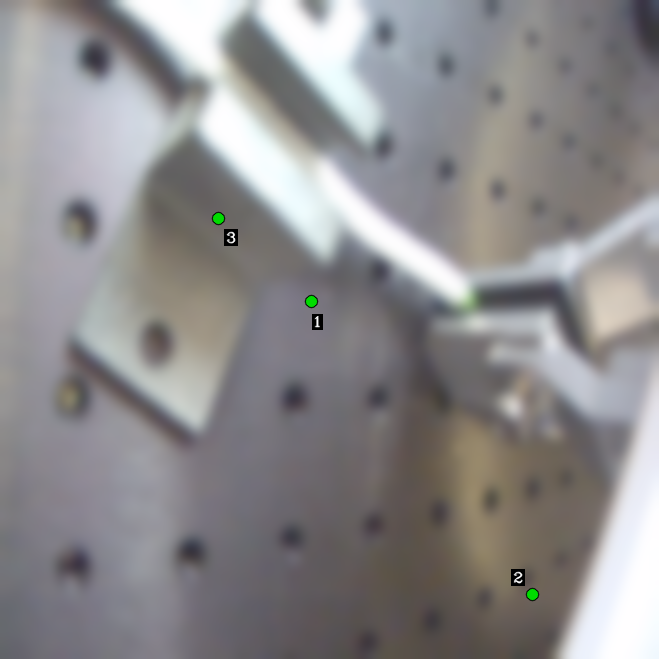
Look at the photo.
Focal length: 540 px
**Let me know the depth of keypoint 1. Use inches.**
5.1 in.

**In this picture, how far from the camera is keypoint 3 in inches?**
4.0 in.

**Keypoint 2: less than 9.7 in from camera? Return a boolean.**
True

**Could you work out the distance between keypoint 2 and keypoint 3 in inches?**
6.3 in.

